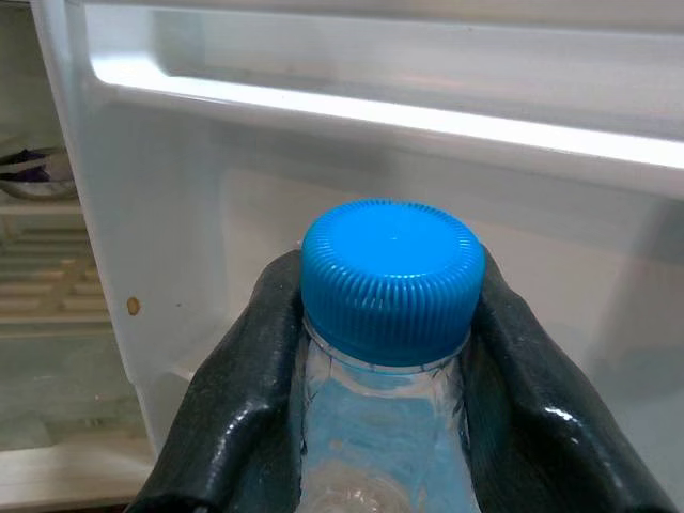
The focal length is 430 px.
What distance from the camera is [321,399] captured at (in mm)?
75

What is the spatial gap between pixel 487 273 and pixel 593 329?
0.16 meters

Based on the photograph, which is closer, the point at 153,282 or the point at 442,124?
the point at 442,124

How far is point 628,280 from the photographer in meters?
0.19

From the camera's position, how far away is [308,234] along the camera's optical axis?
2.96 inches

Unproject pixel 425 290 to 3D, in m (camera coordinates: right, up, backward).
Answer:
(0.012, -0.006, -0.063)

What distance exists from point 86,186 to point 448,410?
0.786 ft

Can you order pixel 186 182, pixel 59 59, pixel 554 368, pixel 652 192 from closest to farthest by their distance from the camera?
pixel 554 368 → pixel 652 192 → pixel 59 59 → pixel 186 182

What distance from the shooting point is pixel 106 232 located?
25.7 centimetres

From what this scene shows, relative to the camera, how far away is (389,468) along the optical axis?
0.08 meters

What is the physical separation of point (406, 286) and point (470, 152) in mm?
102

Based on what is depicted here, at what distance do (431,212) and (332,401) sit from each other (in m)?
0.04

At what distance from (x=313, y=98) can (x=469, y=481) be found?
15.4 cm

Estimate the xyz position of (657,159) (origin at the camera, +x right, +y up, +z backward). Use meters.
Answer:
(0.095, 0.028, -0.130)

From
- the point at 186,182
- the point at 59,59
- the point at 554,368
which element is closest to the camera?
the point at 554,368

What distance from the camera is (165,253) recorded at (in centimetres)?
29.1

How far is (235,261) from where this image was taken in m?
0.31

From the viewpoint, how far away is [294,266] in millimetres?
83

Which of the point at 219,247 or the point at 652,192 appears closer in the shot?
the point at 652,192

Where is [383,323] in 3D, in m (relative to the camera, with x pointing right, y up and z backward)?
(0.006, -0.011, -0.063)

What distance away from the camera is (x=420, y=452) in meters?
0.08

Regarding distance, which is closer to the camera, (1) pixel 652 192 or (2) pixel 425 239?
(2) pixel 425 239

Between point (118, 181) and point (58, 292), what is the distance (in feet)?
1.50
